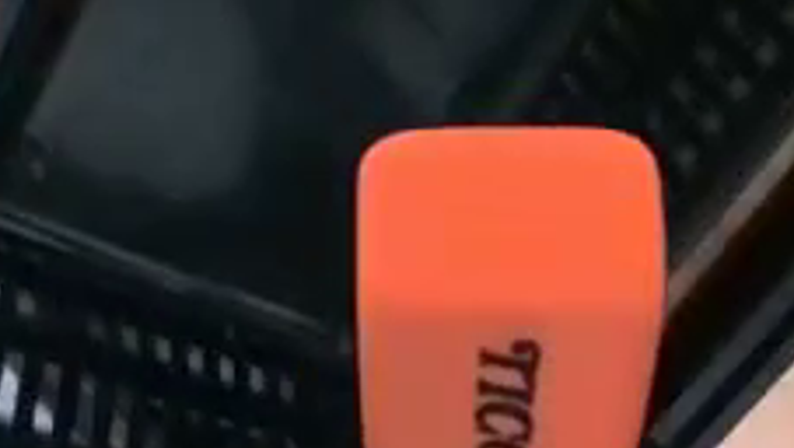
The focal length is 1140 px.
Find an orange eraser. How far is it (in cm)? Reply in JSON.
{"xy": [508, 215], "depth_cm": 7.9}
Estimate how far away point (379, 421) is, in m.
0.086
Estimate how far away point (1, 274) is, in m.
0.209
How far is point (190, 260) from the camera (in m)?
0.229
